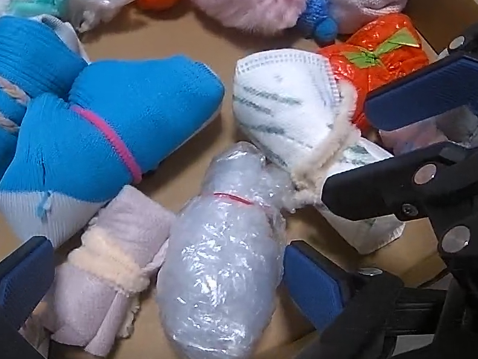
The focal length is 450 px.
Question: If someone blew on the pale pink roll from the side facing away from the middle of the photo, which way would it drift in the image, left or right?
Answer: right

Question: Starting from the centre of the picture, which direction leads away from the pale pink roll, left or right?
Answer: right

